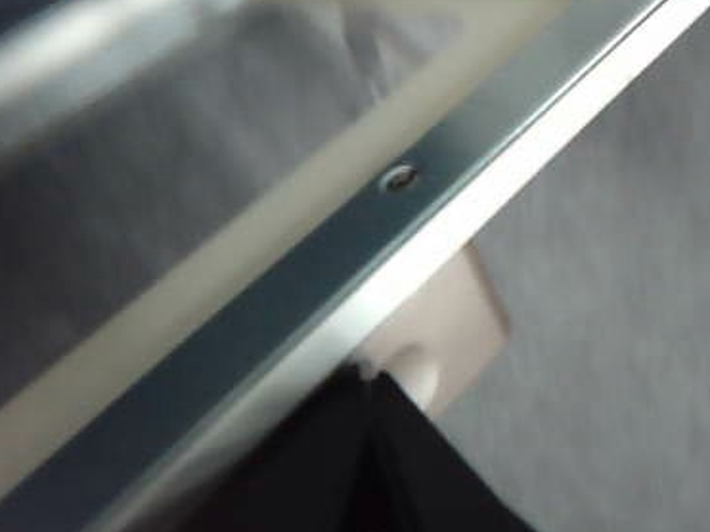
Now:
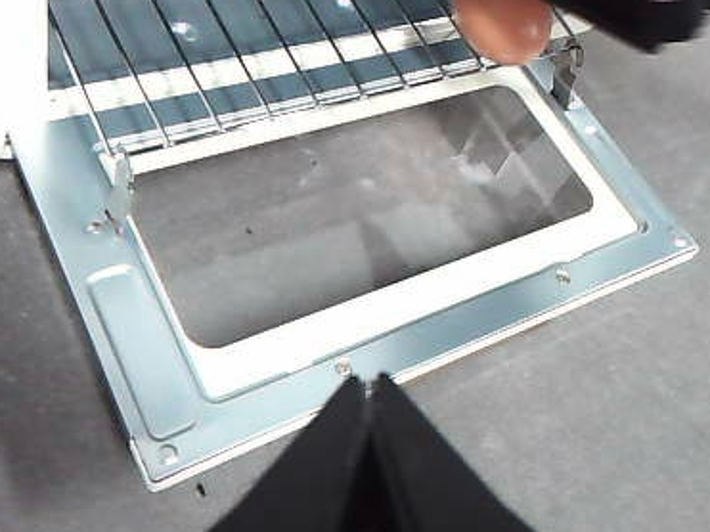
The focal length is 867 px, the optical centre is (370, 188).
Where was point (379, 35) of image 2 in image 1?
[6, 58]
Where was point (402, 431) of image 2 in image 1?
on the gripper
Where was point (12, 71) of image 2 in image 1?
out of view
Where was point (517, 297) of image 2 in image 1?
hidden
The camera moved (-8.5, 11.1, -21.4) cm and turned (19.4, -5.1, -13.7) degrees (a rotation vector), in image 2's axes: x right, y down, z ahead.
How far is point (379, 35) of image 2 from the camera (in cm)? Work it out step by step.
Same point in image 1: (6, 58)
Lens distortion: small
Without the rotation = (6, 58) rotated by (-19.4, 5.1, 13.7) degrees = (101, 280)
Shift in x = 101 - 379 = -278 px
Pixels from centre = 101 - 370 = -269 px
Depth = (focal length * move right - pixels from centre * move ahead) / shift = (867 * (-8.5) - (-269) * (-21.4)) / (-278) = (-7369.5 - 5756.6) / (-278) = -13126.1 / (-278) = 47.2 cm
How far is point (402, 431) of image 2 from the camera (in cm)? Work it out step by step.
Same point in image 1: it moves with the camera, so can't triangulate
Depth: about 9.9 cm
